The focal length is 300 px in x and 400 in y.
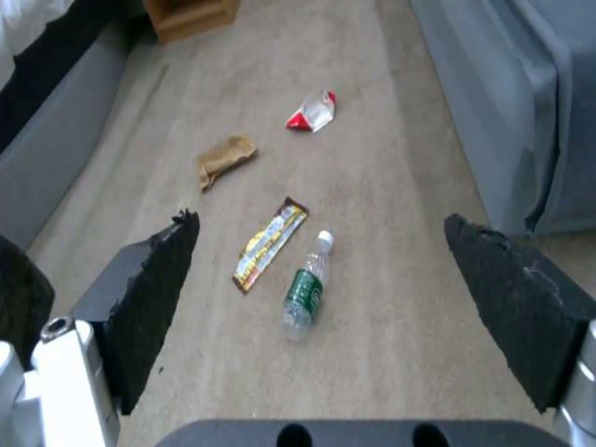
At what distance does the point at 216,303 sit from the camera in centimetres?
65.6

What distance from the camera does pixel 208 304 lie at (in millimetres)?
659

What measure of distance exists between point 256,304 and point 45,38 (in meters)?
1.064

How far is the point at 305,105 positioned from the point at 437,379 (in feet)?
2.099

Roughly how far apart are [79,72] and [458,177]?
1334 millimetres

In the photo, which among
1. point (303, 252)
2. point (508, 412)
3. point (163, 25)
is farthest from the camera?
point (163, 25)

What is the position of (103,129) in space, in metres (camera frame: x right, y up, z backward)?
(-0.795, 0.290, -1.222)

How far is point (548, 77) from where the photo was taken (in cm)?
34.6

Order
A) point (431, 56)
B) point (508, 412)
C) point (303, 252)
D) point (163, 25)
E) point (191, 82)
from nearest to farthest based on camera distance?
point (508, 412)
point (303, 252)
point (431, 56)
point (191, 82)
point (163, 25)

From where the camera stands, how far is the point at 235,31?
1426mm

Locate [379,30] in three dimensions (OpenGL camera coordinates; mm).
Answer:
(294, 532, -1101)

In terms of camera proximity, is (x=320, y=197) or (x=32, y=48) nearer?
(x=320, y=197)

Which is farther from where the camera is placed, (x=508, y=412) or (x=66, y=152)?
(x=66, y=152)

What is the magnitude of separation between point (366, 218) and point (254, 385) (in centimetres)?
34.9

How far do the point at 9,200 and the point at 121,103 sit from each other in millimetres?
563

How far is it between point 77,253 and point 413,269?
895 millimetres

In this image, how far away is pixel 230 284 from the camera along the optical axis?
0.674 meters

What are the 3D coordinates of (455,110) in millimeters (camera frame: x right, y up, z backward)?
(373, 203, -720)

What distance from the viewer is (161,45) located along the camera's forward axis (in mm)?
1559

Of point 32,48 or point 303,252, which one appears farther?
point 32,48

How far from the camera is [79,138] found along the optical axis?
42.88 inches

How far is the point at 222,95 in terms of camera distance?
3.701 ft

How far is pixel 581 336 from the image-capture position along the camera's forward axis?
2.72 inches
